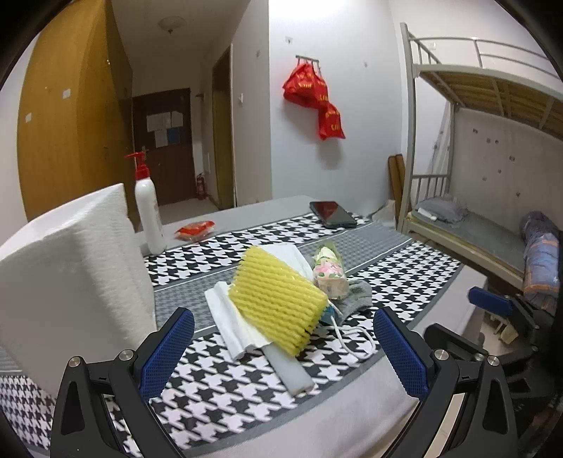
How far back from the lens is pixel column 241, row 160? Use centimeters. Format: JSON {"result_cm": 185.2}
Can you estimate how far pixel column 218, row 259 is from pixel column 384, row 184? Use centimeters. Format: JSON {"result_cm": 218.3}
Please tell me the depth of pixel column 306, row 188 as seen from the camera. Use centimeters. Format: JSON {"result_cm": 159.9}
